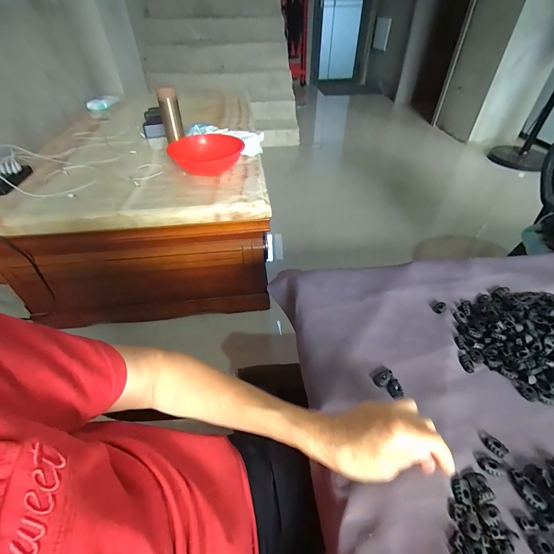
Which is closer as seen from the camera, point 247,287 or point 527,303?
point 527,303

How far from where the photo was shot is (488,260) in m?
0.595

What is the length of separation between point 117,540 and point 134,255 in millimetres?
870

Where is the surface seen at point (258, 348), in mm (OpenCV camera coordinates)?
(-74, 280, 1154)

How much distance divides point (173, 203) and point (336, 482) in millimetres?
813

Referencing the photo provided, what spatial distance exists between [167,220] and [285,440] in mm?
727

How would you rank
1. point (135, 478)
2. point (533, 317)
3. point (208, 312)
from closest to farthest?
point (135, 478), point (533, 317), point (208, 312)

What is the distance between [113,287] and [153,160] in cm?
50.5

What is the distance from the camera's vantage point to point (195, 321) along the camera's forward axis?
1192 mm

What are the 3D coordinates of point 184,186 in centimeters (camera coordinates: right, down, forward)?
(-30.2, -29.5, 96.3)

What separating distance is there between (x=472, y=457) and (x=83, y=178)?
4.212 ft

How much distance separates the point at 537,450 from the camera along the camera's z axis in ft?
1.148

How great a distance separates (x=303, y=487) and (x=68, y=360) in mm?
324

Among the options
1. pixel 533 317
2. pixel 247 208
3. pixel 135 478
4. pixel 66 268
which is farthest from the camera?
pixel 66 268

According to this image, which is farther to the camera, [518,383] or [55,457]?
[518,383]

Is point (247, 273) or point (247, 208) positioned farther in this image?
point (247, 273)

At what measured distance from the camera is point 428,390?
15.71 inches

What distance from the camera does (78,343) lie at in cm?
26.2

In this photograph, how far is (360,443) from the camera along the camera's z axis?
276 mm

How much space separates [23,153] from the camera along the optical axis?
1070 mm

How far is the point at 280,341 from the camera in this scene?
45.28 inches

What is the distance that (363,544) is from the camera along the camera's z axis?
0.288 metres

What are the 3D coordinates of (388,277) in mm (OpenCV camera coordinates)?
(206, 0, 548)
